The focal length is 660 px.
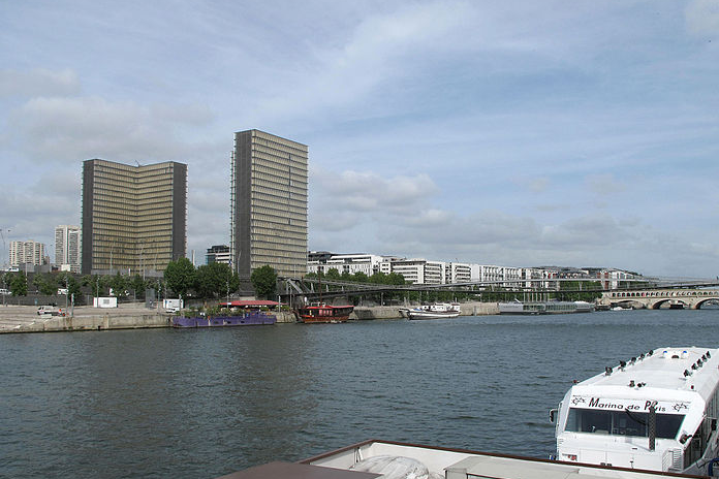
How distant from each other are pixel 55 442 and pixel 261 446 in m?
7.03

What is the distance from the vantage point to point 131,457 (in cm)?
2010

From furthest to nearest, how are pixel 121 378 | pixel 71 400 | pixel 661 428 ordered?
1. pixel 121 378
2. pixel 71 400
3. pixel 661 428

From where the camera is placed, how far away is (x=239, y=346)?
62.4 metres

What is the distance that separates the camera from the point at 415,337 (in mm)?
77546

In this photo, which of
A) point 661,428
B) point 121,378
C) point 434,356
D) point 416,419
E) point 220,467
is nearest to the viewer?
point 661,428

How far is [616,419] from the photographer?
44.2 ft

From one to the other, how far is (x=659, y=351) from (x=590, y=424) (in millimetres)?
7887

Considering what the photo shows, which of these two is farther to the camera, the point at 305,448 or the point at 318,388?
the point at 318,388

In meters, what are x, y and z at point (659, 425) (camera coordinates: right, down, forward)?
(6.10, 3.80, 13.09)

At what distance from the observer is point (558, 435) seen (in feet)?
44.4

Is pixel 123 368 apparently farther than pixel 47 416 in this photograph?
Yes

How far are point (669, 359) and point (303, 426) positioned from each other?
13118mm

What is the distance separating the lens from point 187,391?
33.2 meters

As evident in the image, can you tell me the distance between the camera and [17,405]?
29416 mm

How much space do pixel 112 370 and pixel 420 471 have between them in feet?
115

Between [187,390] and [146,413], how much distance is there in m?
6.21

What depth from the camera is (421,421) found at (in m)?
25.5

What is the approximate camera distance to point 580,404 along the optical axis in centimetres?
1377

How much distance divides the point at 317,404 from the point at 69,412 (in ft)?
34.1

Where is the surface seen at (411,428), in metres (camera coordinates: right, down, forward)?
(1.95, 7.09, 24.31)

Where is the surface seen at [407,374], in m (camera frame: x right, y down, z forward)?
(2.97, 8.34, 40.27)

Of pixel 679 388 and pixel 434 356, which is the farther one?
pixel 434 356
